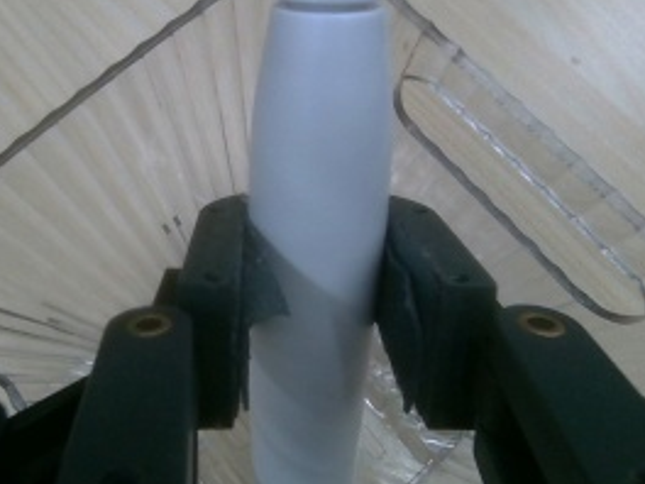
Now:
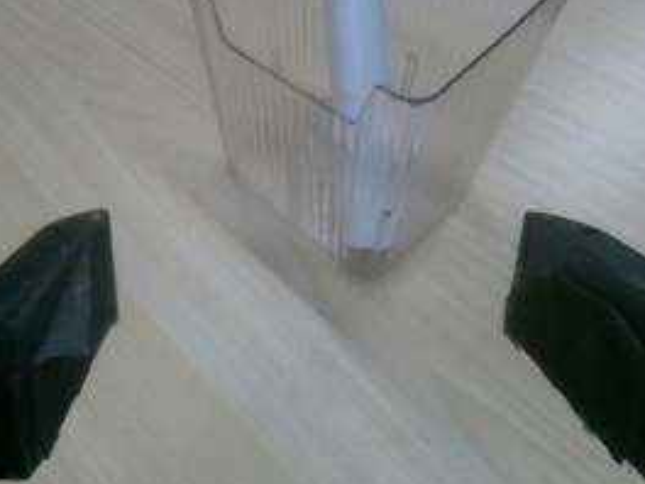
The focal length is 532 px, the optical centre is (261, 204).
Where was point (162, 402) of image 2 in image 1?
out of view
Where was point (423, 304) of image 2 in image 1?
out of view
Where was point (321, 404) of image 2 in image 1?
out of view
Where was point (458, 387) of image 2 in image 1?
out of view
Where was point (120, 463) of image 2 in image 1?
out of view
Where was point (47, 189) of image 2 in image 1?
out of view
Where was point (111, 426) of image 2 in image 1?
out of view
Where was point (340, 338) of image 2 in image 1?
out of view
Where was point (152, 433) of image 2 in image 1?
out of view
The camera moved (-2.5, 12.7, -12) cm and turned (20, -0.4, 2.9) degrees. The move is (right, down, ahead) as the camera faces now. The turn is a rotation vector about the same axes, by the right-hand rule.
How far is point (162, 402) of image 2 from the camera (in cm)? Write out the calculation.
Same point in image 1: out of view, so can't triangulate
Depth ≈ 20.0 cm
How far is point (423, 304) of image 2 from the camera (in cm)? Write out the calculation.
Same point in image 1: out of view, so can't triangulate
Depth ≈ 22.3 cm
